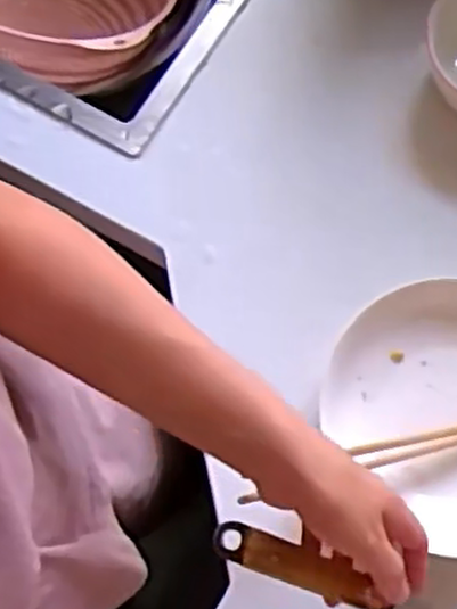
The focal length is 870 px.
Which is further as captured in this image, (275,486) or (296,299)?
(296,299)

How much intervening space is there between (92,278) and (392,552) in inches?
9.15

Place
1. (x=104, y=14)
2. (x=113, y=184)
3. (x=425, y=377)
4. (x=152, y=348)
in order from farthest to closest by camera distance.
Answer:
(x=104, y=14) > (x=113, y=184) > (x=425, y=377) > (x=152, y=348)

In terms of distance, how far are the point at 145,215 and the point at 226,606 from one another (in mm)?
318

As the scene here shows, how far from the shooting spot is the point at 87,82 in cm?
91.7

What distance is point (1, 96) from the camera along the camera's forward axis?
0.795 metres

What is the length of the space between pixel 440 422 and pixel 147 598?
691mm

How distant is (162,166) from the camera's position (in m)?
0.761

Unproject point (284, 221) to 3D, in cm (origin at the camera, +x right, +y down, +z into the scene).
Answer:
(4.8, -7.2, 75.0)

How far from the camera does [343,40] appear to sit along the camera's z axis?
0.802 metres

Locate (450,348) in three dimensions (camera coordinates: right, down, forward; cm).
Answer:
(17.4, 3.5, 67.5)

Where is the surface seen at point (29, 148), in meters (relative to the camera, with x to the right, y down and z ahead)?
(-0.173, -0.136, 0.773)

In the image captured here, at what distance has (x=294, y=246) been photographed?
0.741 meters

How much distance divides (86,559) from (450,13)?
1.738ft

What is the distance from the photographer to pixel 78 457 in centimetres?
56.7

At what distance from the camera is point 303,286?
724 mm

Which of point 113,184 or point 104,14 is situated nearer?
point 113,184

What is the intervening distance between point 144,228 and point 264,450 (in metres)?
0.301

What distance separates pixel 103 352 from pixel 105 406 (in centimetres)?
16.1

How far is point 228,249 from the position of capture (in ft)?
2.425

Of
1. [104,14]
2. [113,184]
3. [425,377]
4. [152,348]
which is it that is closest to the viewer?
[152,348]

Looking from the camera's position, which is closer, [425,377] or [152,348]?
[152,348]

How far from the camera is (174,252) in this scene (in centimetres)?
73.3
